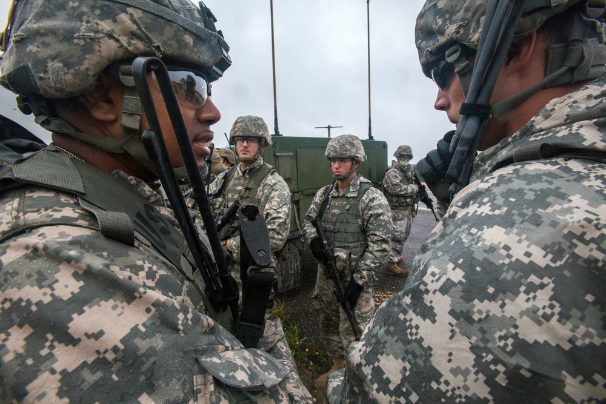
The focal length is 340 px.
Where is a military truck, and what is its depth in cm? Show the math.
Location: (305, 186)
Endpoints: (277, 291), (329, 139)
Span in pixels = √((329 − 277)² + (291 − 139)²) = 161 px
True span ≈ 164.8 cm
Distance = focal length × true span / span in pixels = 340 × 164.8 / 161 = 348.0 cm
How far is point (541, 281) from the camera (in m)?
0.757
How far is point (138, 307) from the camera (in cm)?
75.3
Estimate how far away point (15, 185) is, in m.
0.813
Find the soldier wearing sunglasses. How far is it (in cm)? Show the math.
Location: (251, 188)
Endpoints: (240, 284), (249, 115)
Span in pixels = √((249 − 240)² + (284 − 115)²) = 169 px
True span ≈ 121.7 cm
Distance = focal length × true span / span in pixels = 340 × 121.7 / 169 = 244.8 cm
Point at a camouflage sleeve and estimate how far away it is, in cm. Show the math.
Location: (374, 235)
Endpoints: (369, 281), (379, 190)
Span in pixels = √((379 − 369)² + (281 − 190)²) = 92 px
True span ≈ 59.4 cm
Distance = focal length × true span / span in pixels = 340 × 59.4 / 92 = 219.5 cm
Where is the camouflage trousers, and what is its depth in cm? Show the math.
Location: (337, 315)
Endpoints: (320, 264), (346, 354)
Span in pixels = √((346 − 320)² + (354 − 264)²) = 94 px
True span ≈ 63.2 cm
Distance = focal length × true span / span in pixels = 340 × 63.2 / 94 = 228.6 cm
